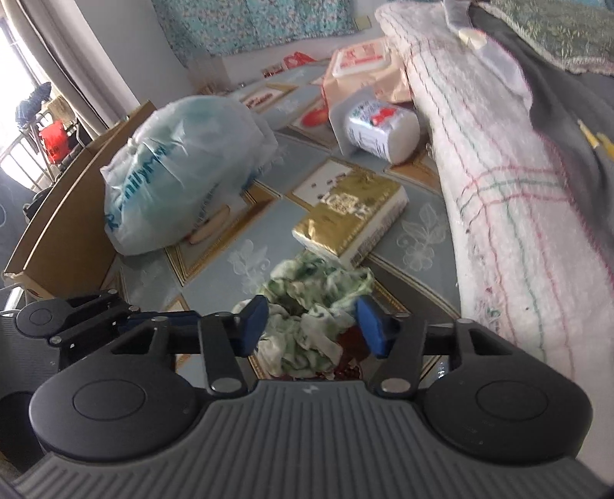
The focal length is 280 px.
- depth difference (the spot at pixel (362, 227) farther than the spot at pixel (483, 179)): 43 millimeters.
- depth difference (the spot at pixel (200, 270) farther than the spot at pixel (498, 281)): 144 millimeters.
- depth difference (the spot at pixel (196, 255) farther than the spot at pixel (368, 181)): 69 millimeters.
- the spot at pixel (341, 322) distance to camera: 130 millimeters.
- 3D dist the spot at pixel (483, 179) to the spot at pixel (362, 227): 85 millimeters.
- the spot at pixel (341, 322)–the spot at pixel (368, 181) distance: 118 millimeters.
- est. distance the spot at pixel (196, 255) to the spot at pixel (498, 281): 264 millimeters.
